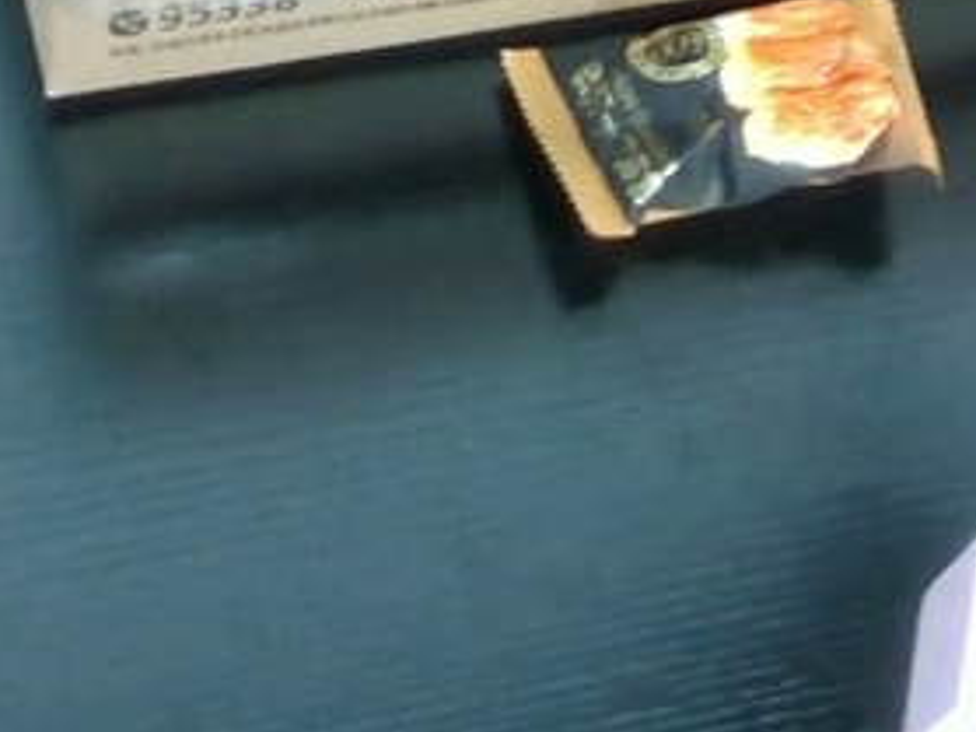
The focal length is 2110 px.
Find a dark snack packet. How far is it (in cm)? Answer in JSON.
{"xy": [708, 113], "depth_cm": 45.0}
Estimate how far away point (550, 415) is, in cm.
43.2
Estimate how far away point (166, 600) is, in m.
0.402
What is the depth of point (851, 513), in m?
0.432
